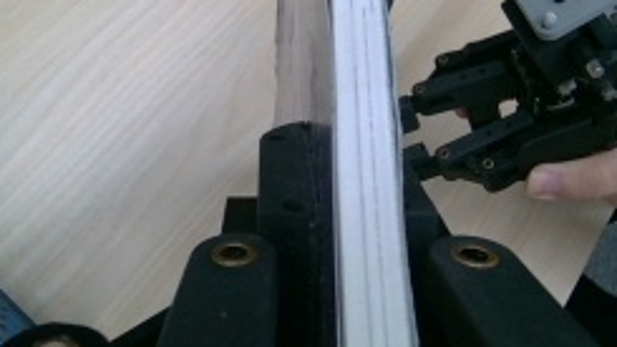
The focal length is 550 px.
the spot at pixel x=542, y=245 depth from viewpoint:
15.1 in.
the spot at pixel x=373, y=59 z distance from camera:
2.8 in.
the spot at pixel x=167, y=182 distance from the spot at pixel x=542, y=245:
10.1 in.
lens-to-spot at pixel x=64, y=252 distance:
13.0 in.
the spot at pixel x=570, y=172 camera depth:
10.7 in.
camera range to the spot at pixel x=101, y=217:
13.4 in.
